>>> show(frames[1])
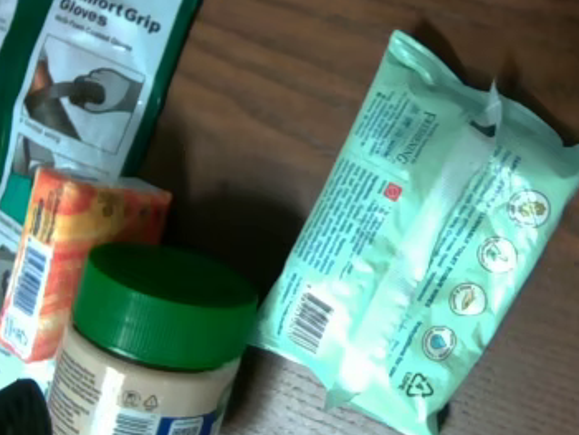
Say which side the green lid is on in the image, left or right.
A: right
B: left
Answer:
B
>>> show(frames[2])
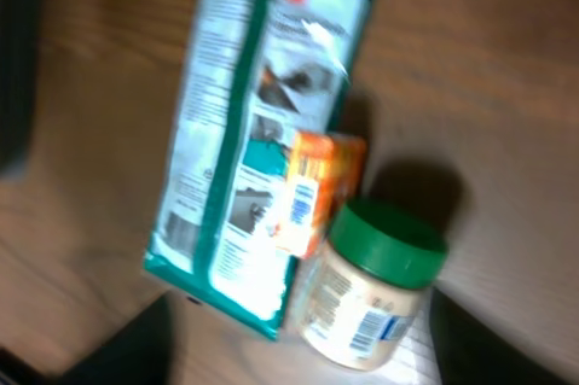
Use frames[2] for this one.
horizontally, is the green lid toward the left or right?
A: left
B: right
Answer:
B
